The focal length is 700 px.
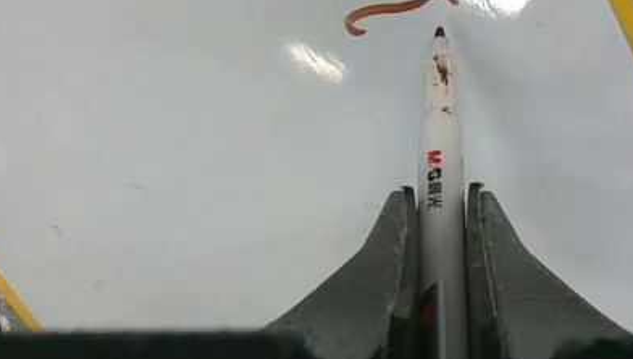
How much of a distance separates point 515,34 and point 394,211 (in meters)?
0.078

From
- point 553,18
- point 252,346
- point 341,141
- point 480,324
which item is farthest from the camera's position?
point 341,141

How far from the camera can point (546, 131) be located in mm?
189

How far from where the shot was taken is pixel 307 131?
0.734ft

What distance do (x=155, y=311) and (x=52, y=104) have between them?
0.291 feet

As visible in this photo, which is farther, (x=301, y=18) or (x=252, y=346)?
(x=301, y=18)

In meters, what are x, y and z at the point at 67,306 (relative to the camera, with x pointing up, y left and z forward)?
(-0.051, 0.099, 0.314)

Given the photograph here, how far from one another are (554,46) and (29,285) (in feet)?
0.783

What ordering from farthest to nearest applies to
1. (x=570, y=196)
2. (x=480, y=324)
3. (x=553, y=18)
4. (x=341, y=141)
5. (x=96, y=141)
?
(x=96, y=141) > (x=341, y=141) > (x=570, y=196) > (x=553, y=18) > (x=480, y=324)

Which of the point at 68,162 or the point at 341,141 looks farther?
the point at 68,162

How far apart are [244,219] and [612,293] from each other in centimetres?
12.6

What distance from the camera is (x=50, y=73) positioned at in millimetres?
256

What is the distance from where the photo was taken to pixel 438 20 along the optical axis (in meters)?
0.187

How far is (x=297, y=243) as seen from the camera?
0.248 m

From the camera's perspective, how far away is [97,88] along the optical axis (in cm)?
25.1

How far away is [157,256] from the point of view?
279 millimetres

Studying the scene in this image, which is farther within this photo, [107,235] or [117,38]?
[107,235]

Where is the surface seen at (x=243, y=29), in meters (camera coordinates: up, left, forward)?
(0.045, 0.021, 0.215)

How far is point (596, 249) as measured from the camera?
19.9 cm

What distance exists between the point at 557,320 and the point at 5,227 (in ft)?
0.886

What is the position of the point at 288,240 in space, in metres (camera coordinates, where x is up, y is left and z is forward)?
(-0.020, 0.008, 0.249)

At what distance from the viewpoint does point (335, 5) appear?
0.199 metres
